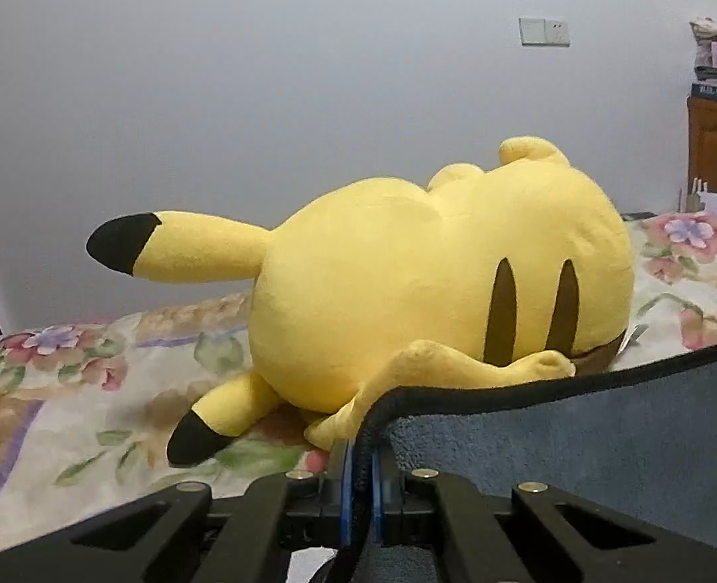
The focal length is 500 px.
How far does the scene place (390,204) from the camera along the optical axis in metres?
0.443

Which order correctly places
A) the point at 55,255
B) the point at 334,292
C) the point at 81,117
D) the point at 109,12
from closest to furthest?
the point at 334,292
the point at 109,12
the point at 81,117
the point at 55,255

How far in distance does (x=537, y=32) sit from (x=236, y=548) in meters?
1.635

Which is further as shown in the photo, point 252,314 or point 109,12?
point 109,12

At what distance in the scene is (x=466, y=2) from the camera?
1.288 m

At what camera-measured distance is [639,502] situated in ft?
0.588

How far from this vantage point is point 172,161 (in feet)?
4.524

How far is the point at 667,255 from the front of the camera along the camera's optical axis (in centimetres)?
72.4

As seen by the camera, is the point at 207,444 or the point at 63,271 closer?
the point at 207,444

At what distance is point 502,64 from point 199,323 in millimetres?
1200

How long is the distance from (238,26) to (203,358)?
1.060 metres

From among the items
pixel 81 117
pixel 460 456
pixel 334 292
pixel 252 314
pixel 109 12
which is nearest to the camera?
pixel 460 456

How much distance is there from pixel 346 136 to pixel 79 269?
0.964 metres

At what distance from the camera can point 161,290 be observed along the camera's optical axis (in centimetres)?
152.4

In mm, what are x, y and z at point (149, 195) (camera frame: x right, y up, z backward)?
(-635, 302, -1408)

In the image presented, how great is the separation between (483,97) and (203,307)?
42.87 inches

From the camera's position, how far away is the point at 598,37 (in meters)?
1.343

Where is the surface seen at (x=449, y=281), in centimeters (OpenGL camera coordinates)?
(7.8, 0.9, -42.0)

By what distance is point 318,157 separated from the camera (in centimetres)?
143.2

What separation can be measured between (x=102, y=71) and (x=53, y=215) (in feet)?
1.600

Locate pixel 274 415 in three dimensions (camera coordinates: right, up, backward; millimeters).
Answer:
(-89, -129, -505)

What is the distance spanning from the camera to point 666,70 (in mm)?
1390

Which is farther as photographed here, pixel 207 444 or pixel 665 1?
pixel 665 1
